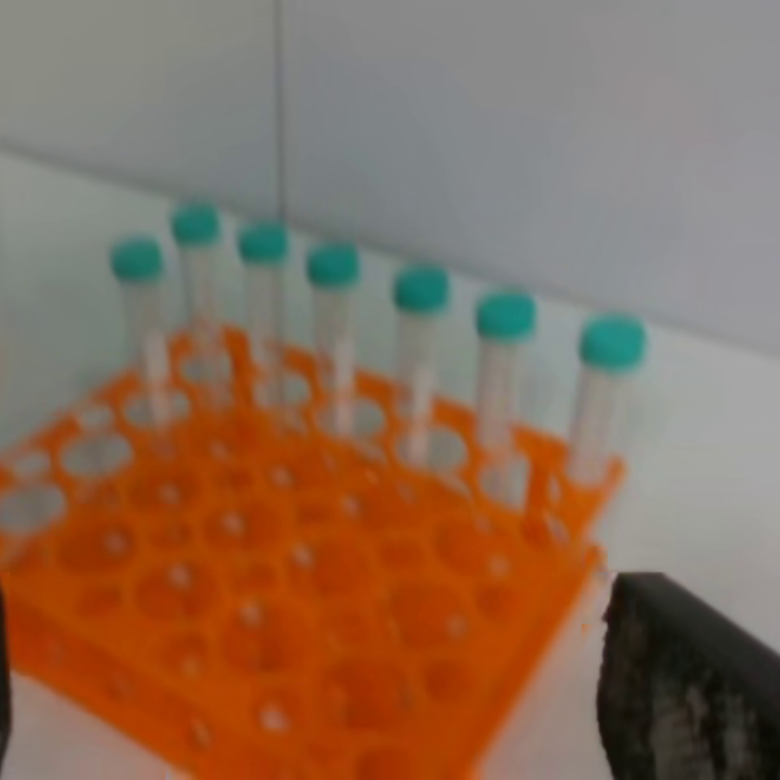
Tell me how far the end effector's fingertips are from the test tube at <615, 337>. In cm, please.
I'd put it at 24.0 centimeters.
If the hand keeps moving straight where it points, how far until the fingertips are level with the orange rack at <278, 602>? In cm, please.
17.3 centimeters along the approach axis.
